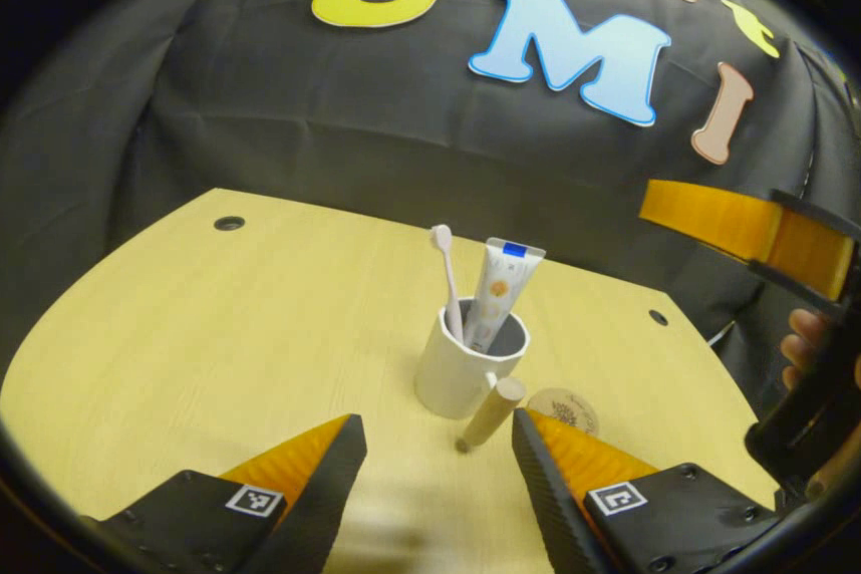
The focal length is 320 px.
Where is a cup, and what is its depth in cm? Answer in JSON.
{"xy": [457, 372], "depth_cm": 26.8}
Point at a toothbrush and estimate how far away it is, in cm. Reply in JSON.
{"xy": [439, 235], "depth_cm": 25.8}
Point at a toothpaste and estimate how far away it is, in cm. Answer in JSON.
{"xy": [510, 257], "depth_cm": 24.8}
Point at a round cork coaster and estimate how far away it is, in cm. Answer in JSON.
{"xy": [555, 402], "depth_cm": 35.9}
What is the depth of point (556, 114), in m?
0.525
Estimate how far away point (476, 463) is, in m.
0.266
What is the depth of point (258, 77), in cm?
45.9
